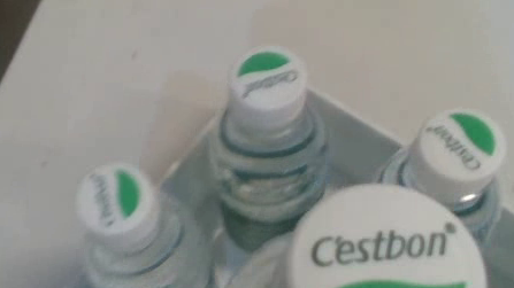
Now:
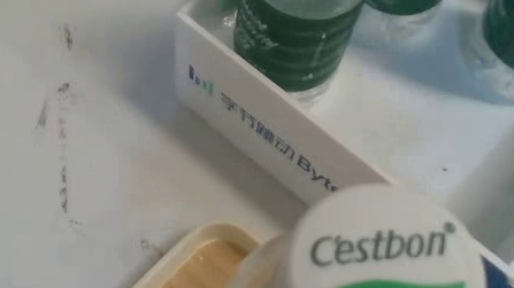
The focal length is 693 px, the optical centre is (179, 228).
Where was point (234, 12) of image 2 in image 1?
hidden
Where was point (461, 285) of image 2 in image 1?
moved
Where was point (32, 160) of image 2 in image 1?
out of view
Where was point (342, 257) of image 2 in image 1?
moved
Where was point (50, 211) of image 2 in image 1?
out of view
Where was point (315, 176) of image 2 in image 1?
out of view
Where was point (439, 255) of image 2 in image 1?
moved
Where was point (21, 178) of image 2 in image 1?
out of view
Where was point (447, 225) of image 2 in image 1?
moved
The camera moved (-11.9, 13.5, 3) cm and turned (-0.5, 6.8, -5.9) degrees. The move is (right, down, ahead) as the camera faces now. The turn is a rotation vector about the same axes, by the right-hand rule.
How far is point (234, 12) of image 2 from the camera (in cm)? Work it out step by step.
In image 1: hidden, so can't triangulate
Depth ≈ 37.5 cm
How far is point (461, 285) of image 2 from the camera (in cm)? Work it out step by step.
In image 1: it moved, so can't triangulate
Depth ≈ 11.7 cm
